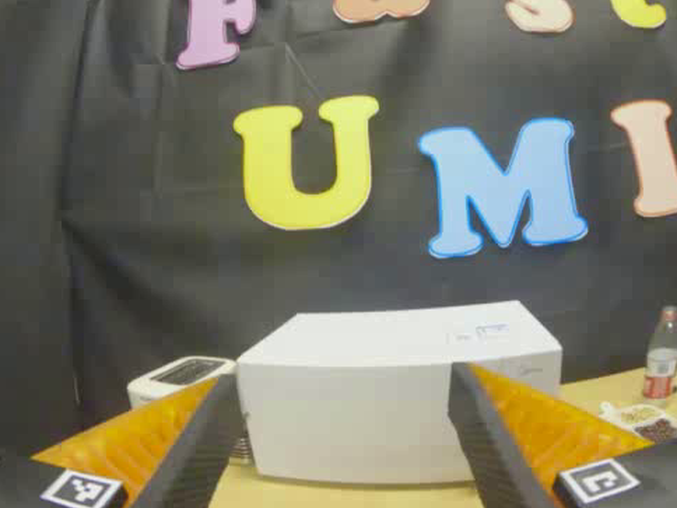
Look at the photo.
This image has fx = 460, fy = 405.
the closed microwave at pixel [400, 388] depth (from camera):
23.0 inches
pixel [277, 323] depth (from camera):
41.3 inches
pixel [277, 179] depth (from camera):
41.0 inches
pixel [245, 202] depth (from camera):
41.3 inches
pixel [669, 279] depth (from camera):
34.9 inches
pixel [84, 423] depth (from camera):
43.2 inches
